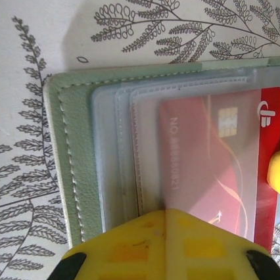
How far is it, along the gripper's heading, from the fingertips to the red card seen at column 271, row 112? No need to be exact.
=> Roughly 4 cm.
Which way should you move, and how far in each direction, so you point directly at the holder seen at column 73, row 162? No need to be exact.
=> The move is 3 cm left and 3 cm up.
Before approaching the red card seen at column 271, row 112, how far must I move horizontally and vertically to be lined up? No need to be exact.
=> 5 cm right and 3 cm up to line up with the red card seen at column 271, row 112.
